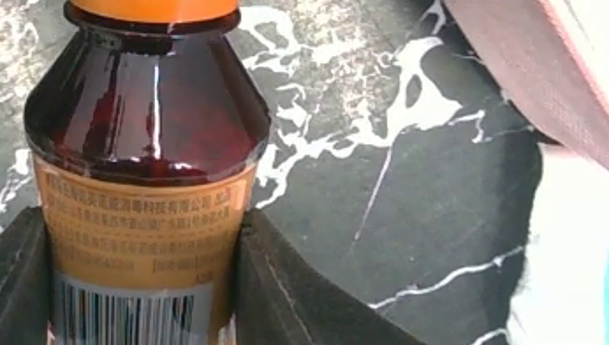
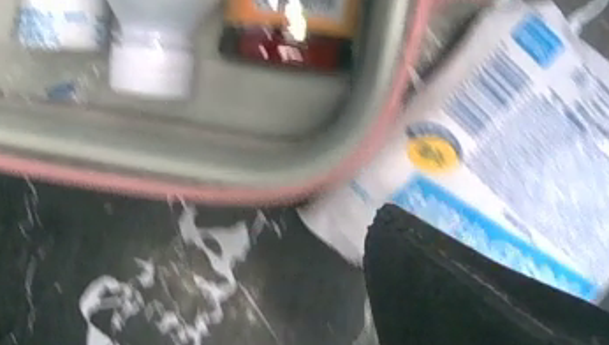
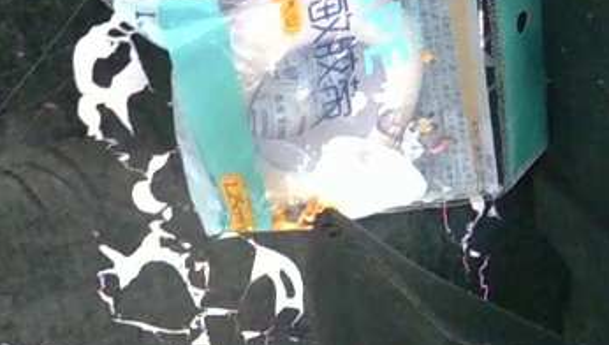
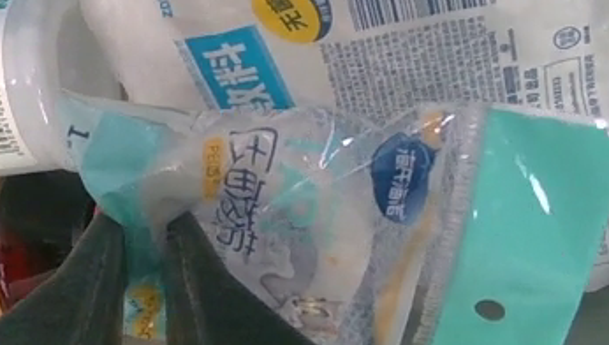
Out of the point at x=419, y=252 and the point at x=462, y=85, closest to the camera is the point at x=419, y=252.
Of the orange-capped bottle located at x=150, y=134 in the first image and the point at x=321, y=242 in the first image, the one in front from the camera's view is the orange-capped bottle located at x=150, y=134 in the first image.
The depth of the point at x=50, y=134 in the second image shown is 22 cm.
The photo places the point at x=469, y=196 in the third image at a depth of 19 cm.
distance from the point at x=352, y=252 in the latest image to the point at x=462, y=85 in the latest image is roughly 5 cm
